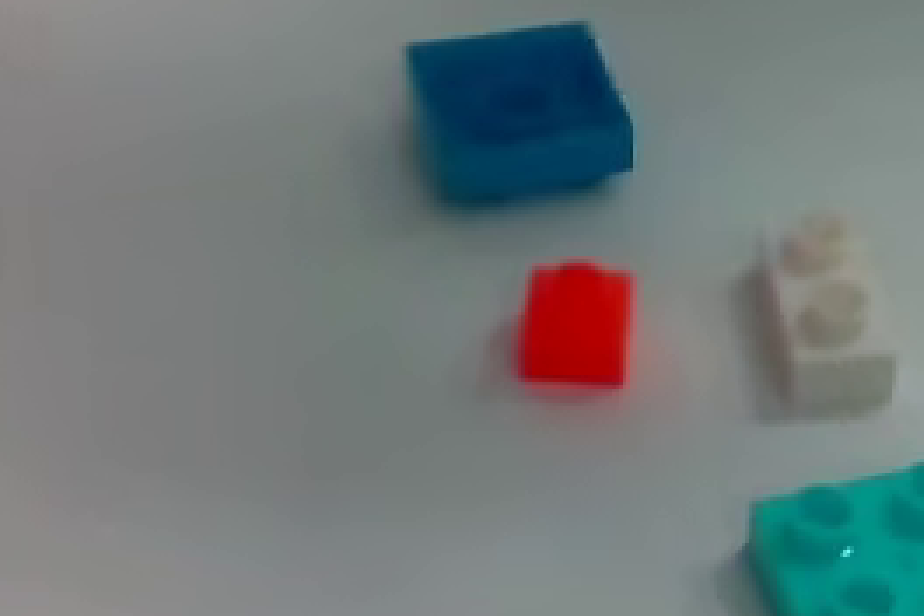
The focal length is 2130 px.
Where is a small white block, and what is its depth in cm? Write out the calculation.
Location: (834, 323)
Edges: (811, 220), (849, 412)
Apparent span = √((849 - 811)² + (412 - 220)²) = 196 px
Physical span ≈ 3.1 cm
Distance = focal length · physical span / apparent span = 2130 · 3.1 / 196 = 33.7 cm
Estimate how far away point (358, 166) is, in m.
0.35
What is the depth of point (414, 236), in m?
0.34
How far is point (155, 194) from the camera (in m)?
0.35
